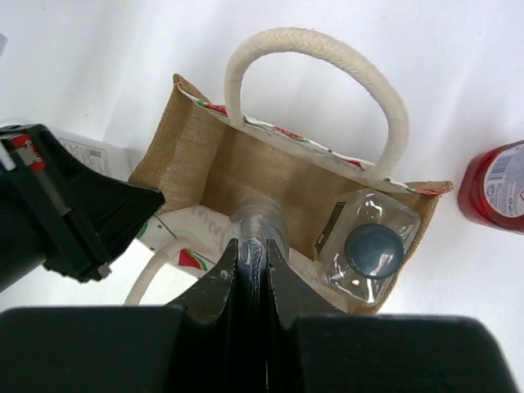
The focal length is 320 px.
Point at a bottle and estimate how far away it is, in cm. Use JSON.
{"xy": [492, 187], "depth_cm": 30.4}
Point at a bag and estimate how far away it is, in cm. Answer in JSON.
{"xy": [208, 164], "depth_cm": 32.1}
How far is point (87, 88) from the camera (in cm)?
40.8
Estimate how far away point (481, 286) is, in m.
0.355
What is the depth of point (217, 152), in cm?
38.5
